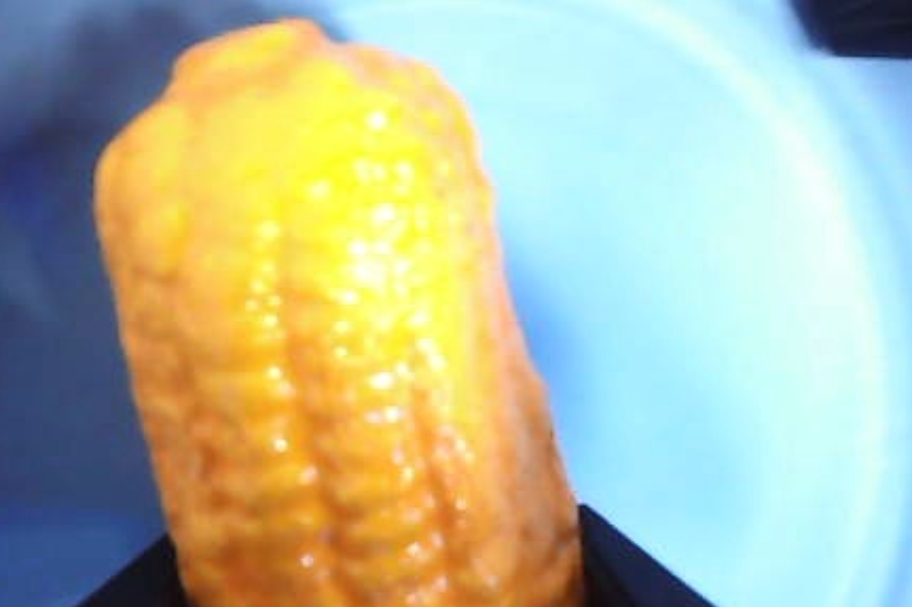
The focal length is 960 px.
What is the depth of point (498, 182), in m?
0.163
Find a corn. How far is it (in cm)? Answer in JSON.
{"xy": [350, 519], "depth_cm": 9.1}
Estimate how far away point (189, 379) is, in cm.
9.3
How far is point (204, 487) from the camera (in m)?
0.095
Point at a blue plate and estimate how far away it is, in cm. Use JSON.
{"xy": [805, 328], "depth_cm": 17.8}
